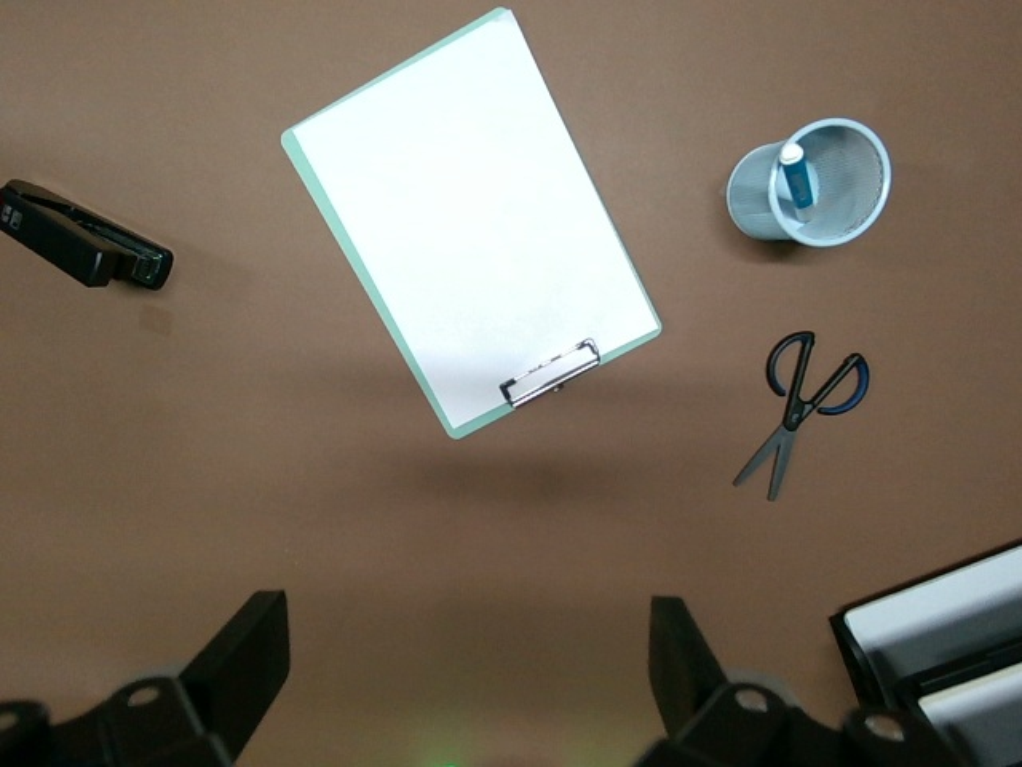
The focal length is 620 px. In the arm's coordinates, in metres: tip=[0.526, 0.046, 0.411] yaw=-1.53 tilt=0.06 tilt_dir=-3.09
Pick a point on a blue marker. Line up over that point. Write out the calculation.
Blue marker: at (796, 174)
Spot straight below the gripper: (498, 373)
Offset right in the image ≈ 0.223 m
Offset up in the image ≈ 0.160 m
Image right, in the arm's axes = (cos(yaw), sin(yaw)) = (cos(-1.53), sin(-1.53)) = (0.041, -0.999)
Image up, in the arm's axes = (-sin(yaw), cos(yaw)) = (0.999, 0.041)
Move = offset right × image right + offset up × image up = 0.223 × (0.041, -0.999) + 0.160 × (0.999, 0.041) = (0.169, -0.216) m
New position = tip + move = (0.526, 0.046) + (0.169, -0.216) = (0.695, -0.170) m
Length of the move = √(0.169² + (-0.216)²) = 0.274 m
Lined up before the move (within 0.02 m)? 0.274 ≥ 0.02, so no
